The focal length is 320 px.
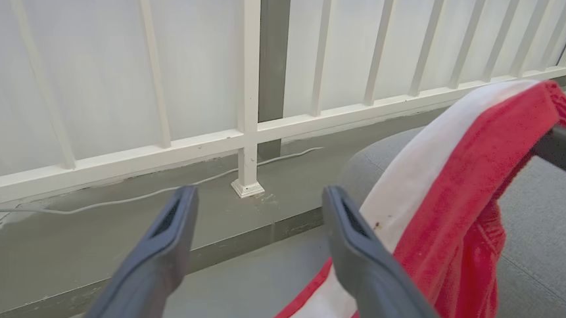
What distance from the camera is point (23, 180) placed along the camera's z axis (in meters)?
0.556

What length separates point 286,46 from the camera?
94.7cm

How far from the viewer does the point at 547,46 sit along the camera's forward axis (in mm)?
1481

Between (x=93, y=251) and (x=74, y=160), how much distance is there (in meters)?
0.211

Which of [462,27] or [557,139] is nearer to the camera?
[557,139]

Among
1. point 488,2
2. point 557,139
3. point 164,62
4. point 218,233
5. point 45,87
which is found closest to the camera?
point 557,139

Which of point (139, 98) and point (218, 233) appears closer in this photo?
point (218, 233)

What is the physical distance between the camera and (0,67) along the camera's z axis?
655mm

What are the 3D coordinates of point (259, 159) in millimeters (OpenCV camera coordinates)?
(-76, 1, 1051)

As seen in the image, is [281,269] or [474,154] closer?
[474,154]

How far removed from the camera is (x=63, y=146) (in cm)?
57.6

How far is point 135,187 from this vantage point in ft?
2.829

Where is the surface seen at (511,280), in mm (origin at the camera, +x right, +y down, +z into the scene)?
(282, 151, 408)

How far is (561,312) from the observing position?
0.370m

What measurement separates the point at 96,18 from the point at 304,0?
553 mm

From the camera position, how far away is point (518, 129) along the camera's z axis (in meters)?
0.144

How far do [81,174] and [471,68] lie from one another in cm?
140.3

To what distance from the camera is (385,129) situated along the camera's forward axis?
4.155ft

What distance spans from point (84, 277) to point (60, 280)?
0.152 feet

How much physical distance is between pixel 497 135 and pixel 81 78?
0.874 m

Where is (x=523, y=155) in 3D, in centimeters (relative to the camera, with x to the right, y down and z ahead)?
(10.2, -0.1, 14.4)

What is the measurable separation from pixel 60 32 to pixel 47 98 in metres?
0.269

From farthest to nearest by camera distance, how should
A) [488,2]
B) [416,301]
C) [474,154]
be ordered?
[488,2]
[474,154]
[416,301]
